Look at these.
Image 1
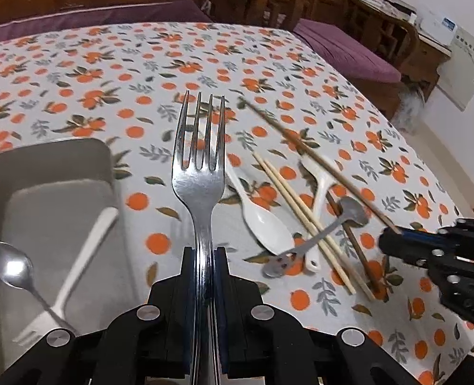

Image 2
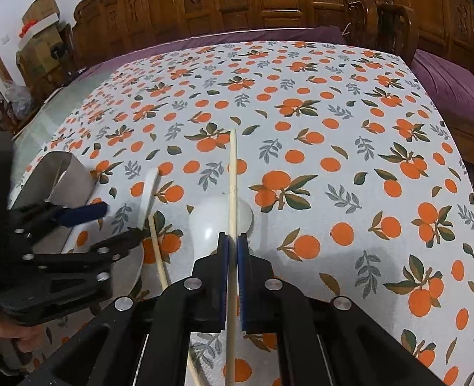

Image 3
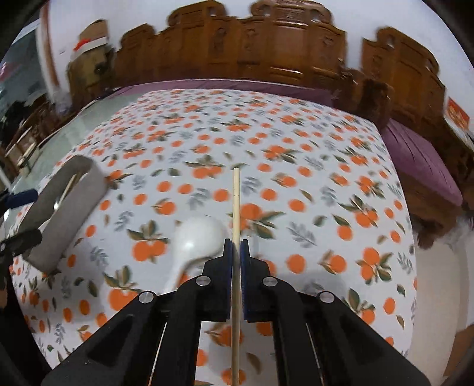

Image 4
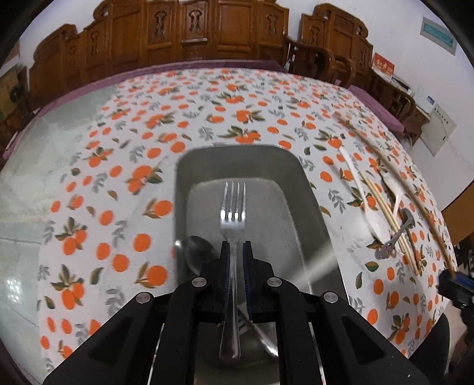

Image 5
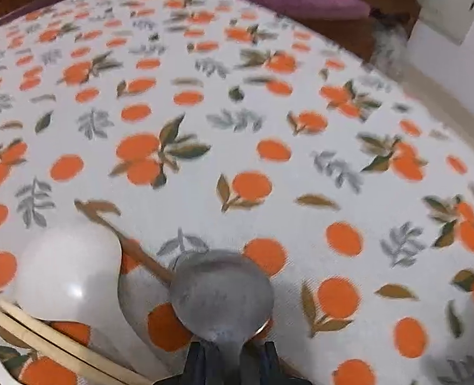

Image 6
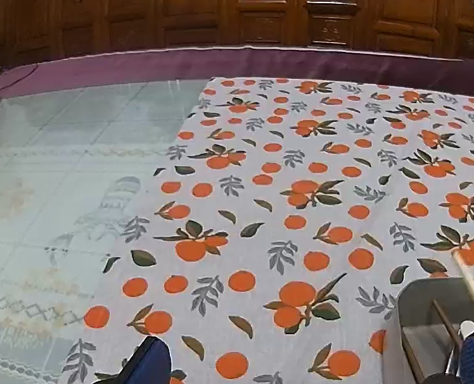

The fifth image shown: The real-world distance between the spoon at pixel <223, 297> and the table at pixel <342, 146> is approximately 0.140 m.
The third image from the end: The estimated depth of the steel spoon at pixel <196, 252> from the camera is 0.154 m.
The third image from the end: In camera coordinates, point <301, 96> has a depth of 0.399 m.
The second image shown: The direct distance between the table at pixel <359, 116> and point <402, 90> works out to 0.148 m.
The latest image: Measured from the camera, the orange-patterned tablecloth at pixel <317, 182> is 0.400 m away.
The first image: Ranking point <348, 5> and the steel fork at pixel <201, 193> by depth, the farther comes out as point <348, 5>.
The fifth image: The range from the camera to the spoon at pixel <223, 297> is 0.126 m.
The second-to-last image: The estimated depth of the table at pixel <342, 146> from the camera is 0.217 m.
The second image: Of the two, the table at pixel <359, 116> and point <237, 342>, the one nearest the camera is point <237, 342>.
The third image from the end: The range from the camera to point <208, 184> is 0.212 m.
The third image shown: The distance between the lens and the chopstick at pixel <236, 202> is 0.143 m.
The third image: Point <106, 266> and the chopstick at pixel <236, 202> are 0.182 m apart.
